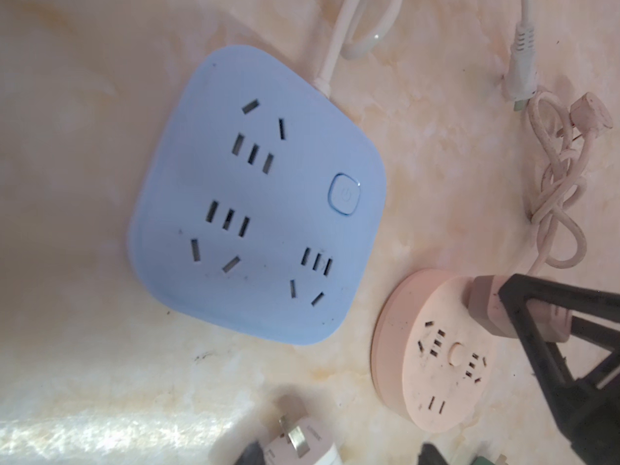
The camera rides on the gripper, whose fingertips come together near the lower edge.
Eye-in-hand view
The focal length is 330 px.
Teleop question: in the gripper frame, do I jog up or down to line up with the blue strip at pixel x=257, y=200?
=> up
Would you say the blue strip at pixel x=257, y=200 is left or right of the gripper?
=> left
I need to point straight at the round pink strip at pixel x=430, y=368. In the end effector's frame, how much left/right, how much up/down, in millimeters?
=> right 56 millimeters, down 53 millimeters
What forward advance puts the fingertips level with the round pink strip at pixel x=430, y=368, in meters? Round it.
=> approx. 0.10 meters
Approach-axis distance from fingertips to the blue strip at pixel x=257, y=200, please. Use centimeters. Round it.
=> approx. 6 centimeters
